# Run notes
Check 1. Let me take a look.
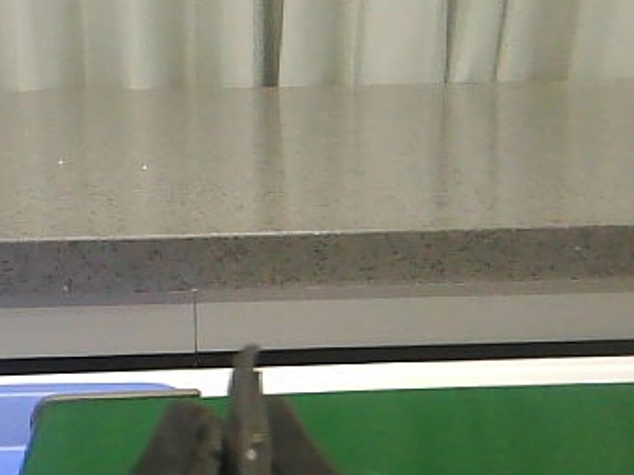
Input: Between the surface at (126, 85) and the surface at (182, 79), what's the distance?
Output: 6.5 cm
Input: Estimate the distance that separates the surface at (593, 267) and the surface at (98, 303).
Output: 33.0 cm
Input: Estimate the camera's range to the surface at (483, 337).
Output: 64.9 cm
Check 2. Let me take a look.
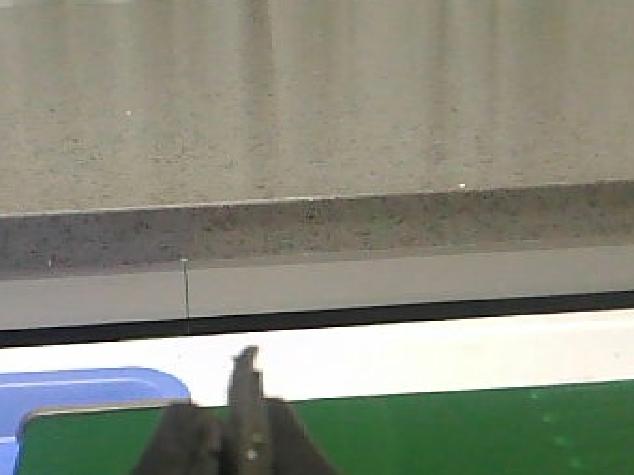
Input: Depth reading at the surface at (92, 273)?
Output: 58.0 cm
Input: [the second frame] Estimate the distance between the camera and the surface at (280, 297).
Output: 61.0 cm
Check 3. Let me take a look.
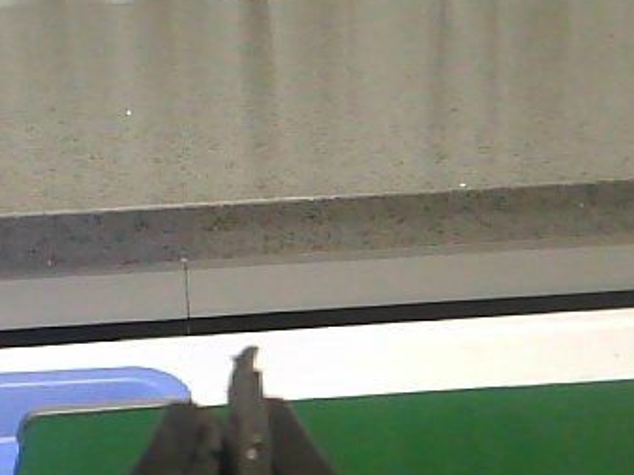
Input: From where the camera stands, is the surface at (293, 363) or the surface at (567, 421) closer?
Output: The surface at (567, 421)
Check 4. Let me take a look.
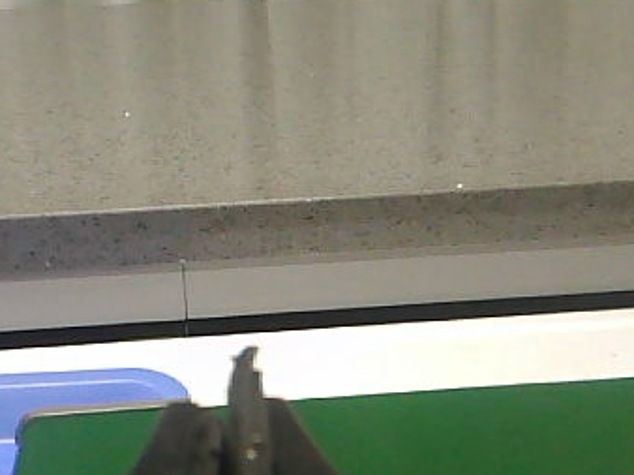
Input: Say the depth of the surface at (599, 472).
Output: 38.8 cm
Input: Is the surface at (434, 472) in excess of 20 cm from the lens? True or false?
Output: True
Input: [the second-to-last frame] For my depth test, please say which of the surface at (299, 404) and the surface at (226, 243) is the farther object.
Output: The surface at (226, 243)
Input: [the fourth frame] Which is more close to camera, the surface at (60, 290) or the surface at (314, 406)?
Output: The surface at (314, 406)
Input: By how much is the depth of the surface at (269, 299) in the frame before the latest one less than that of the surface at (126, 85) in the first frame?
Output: 43.5 cm
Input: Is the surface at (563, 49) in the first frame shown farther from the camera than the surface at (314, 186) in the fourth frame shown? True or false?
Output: True
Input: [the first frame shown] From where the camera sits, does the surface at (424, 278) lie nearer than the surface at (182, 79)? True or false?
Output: True
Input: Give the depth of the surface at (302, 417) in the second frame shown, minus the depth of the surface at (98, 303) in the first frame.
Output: -18.8 cm
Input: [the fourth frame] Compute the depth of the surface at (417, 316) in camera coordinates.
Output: 63.2 cm
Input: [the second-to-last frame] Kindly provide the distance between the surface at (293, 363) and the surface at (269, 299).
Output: 5.0 cm
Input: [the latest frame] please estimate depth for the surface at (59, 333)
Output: 59.9 cm
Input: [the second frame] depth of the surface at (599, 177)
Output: 60.3 cm
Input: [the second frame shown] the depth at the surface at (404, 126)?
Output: 69.1 cm
